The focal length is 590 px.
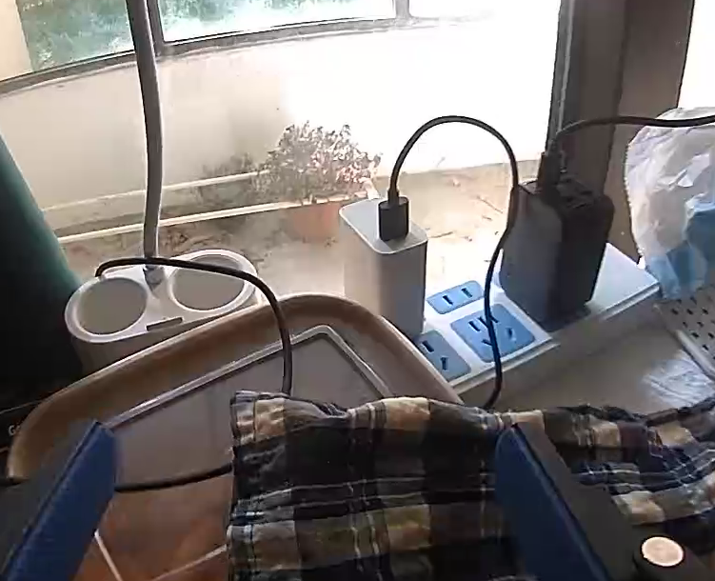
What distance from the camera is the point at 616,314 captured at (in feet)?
1.005

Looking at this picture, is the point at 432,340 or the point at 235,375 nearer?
the point at 235,375

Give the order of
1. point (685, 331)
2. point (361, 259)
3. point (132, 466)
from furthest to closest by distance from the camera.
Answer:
point (685, 331) → point (361, 259) → point (132, 466)

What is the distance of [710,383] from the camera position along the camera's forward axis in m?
0.291

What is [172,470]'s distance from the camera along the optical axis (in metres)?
0.189

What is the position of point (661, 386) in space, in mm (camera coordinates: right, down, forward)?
(170, 53, 293)

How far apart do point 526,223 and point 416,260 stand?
0.197ft

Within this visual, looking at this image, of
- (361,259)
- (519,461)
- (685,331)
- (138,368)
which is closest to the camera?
(519,461)

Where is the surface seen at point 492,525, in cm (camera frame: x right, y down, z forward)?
(4.7, 8.0, 18.6)

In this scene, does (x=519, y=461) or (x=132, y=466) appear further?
(x=132, y=466)

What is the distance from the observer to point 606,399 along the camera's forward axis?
289mm

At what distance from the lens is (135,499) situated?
18.0 cm

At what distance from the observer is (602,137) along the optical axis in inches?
14.13

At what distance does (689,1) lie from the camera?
29.9cm

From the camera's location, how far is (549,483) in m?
0.093

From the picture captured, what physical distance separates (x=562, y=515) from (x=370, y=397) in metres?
0.137

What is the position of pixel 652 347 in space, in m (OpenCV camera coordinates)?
(0.175, 0.034, 0.315)

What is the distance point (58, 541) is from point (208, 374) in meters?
0.142

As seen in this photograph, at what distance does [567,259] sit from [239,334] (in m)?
0.160

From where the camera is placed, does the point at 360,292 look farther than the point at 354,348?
Yes

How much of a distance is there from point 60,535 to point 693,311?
0.327m

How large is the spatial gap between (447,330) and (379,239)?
6.5 cm

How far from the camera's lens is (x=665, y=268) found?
308 millimetres
